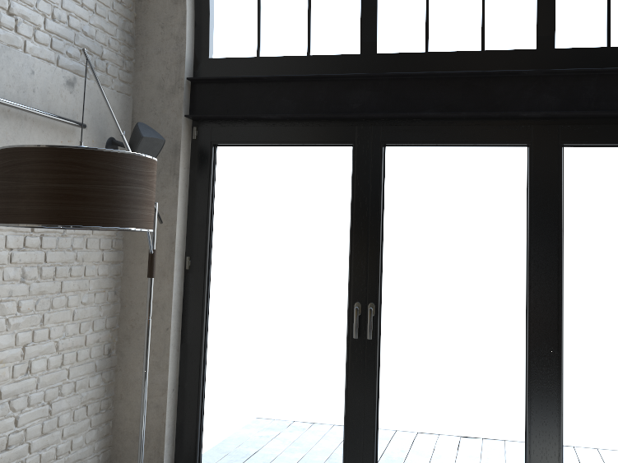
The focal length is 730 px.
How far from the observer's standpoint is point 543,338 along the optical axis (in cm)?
398

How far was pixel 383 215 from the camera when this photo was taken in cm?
425

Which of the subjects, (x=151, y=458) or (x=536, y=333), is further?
(x=151, y=458)

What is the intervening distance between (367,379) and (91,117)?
215cm

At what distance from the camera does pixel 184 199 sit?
4.51 meters

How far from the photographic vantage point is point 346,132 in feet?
14.1

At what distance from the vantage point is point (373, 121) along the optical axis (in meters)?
4.27

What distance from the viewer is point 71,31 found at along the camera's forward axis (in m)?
3.84

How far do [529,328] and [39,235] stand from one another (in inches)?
103

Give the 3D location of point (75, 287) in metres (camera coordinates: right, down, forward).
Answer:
(-1.26, 0.30, 4.01)

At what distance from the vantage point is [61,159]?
243 cm

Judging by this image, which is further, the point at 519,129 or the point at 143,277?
the point at 143,277

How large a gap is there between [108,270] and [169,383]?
0.76m

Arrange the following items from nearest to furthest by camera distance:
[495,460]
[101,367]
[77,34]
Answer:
[77,34], [101,367], [495,460]

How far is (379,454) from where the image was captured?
19.5ft

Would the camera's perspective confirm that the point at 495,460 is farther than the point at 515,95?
Yes

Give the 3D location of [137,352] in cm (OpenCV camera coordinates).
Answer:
(-102, 72, 445)

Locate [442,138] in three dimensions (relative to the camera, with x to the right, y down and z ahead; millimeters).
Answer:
(769, -536, 4149)

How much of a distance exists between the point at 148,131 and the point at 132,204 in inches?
66.2

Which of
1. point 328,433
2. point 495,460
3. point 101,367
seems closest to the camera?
point 101,367

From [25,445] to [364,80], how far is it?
2.63 m

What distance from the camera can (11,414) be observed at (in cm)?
356

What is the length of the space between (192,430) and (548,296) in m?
2.22
